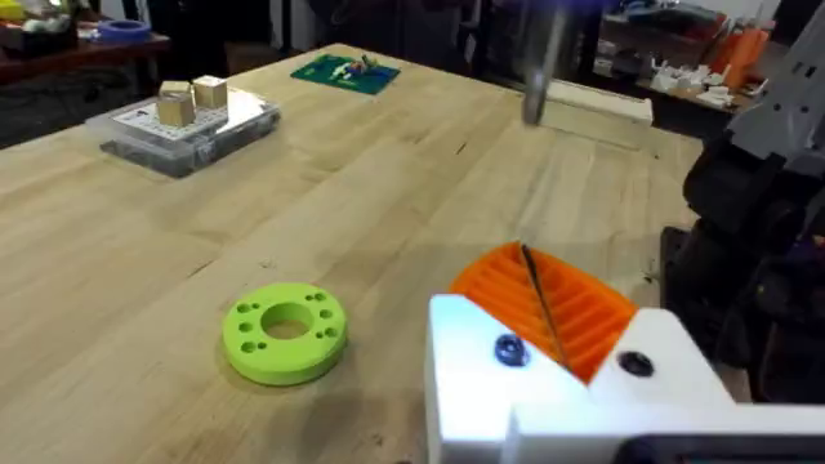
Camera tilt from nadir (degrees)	55 deg
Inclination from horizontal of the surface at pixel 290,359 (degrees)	8 deg
